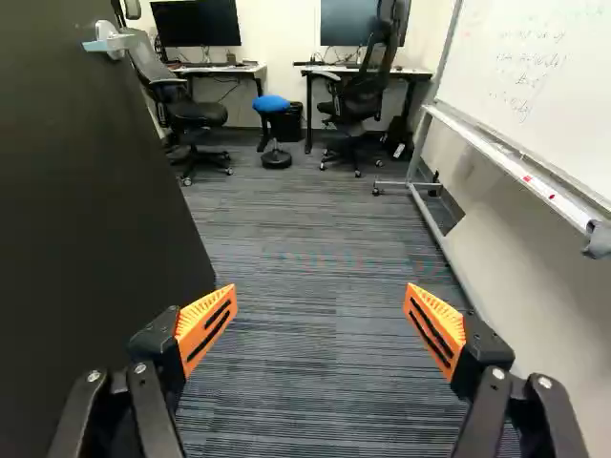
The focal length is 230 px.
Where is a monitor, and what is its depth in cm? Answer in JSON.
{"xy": [204, 23], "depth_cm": 215.5}
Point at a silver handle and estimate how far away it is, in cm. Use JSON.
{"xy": [111, 42], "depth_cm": 48.7}
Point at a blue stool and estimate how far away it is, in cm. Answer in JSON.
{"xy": [268, 105], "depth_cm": 191.7}
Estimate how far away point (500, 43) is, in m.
0.897
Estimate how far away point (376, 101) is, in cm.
198.5
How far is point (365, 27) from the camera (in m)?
2.135
